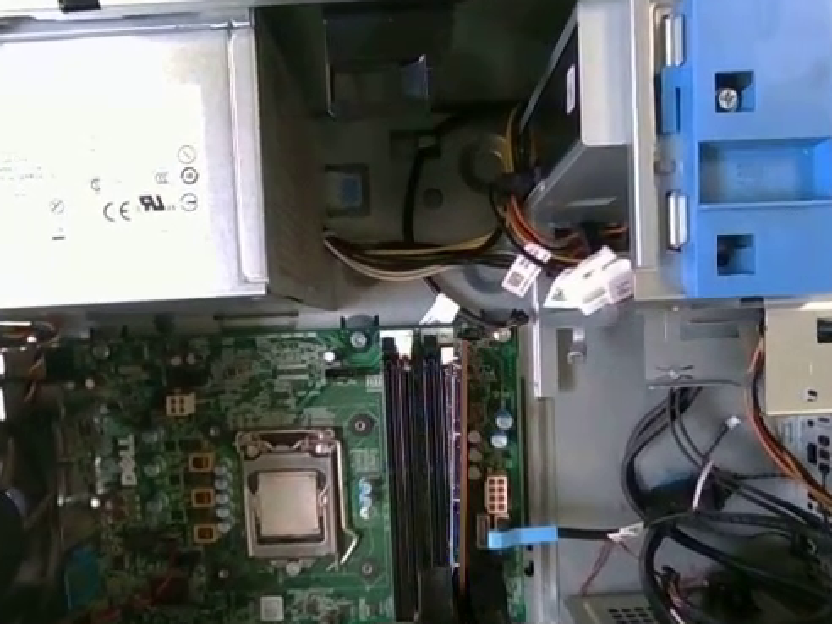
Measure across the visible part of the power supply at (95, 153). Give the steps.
True span ≈ 8.0 cm
Edges: (92, 22), (99, 304)
Span in pixels = √((99 − 92)² + (304 − 22)²) = 282 px
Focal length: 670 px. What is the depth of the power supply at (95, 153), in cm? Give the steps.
Depth = focal length × true span ÷ span in pixels = 670 × 8.0 ÷ 282 = 19.0 cm
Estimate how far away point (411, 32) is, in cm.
18.8
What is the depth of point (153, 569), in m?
0.35
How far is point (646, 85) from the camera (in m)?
0.18
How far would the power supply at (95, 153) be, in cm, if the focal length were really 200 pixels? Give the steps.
Depth = focal length × true span ÷ span in pixels = 200 × 8.0 ÷ 282 = 5.7 cm
